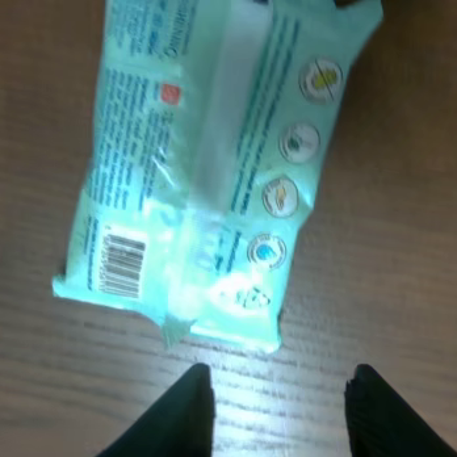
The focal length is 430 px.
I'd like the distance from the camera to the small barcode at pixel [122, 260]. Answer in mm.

141

